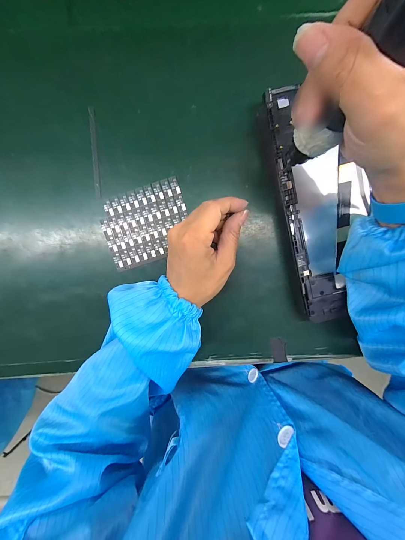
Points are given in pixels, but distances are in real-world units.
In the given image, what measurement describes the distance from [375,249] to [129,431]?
297 mm

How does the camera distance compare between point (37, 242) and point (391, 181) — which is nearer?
point (391, 181)

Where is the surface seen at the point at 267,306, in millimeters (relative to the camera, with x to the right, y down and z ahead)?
(80, 45, 280)

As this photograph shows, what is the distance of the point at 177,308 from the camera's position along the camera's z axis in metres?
0.226

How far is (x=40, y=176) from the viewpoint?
0.877 feet

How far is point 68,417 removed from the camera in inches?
8.85

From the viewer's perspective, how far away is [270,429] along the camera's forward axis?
0.771 ft

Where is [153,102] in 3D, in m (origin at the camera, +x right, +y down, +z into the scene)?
(-0.055, -0.188, 0.259)

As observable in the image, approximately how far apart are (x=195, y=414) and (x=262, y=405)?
7.9 centimetres

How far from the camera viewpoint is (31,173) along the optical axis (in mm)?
266

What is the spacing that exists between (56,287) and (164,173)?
18.9 cm

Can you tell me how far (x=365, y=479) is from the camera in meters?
0.171

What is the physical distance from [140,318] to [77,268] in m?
0.115

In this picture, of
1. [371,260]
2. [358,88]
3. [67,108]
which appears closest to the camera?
[358,88]

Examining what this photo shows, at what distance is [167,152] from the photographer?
26.4 cm

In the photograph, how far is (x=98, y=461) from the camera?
0.687 ft

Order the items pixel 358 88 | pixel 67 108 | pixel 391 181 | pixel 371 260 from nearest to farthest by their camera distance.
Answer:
pixel 358 88 → pixel 391 181 → pixel 371 260 → pixel 67 108

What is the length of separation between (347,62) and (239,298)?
218mm

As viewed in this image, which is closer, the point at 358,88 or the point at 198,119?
the point at 358,88

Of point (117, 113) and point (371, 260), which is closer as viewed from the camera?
point (371, 260)

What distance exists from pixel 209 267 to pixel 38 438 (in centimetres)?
23.4

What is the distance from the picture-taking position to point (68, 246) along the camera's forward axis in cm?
27.1

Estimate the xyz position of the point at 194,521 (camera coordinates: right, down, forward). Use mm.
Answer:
(-6, 202, 184)
